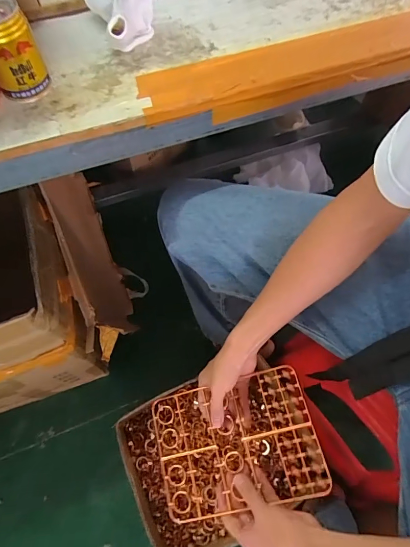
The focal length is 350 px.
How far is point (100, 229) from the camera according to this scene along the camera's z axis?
3.410 ft

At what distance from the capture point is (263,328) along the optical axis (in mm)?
473

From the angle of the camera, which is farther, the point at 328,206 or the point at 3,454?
the point at 3,454

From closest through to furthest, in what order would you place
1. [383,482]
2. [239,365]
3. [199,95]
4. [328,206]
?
[328,206] → [199,95] → [239,365] → [383,482]

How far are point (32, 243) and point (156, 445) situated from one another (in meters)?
0.490

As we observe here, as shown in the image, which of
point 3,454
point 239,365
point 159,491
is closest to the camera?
point 239,365

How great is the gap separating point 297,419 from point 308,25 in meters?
0.560

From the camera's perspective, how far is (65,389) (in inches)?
35.30

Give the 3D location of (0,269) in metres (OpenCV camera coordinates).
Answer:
(-0.433, -0.008, 0.725)

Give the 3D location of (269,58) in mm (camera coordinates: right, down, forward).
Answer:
(88, -295, 478)

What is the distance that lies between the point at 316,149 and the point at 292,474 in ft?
3.314

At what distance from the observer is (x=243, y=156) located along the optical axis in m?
1.119

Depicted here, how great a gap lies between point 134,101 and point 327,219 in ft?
0.923

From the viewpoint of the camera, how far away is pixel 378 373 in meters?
0.421

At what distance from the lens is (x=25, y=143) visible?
411mm

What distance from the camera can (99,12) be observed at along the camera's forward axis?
49.7 centimetres

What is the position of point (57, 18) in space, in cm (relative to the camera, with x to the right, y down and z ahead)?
(-22.1, -38.1, 51.4)

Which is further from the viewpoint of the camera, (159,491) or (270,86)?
(159,491)

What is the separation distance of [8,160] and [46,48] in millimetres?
184

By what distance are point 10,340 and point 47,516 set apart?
51.5 cm

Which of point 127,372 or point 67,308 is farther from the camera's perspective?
point 127,372

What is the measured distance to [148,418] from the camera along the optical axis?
2.564 ft

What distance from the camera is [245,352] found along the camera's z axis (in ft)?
1.593
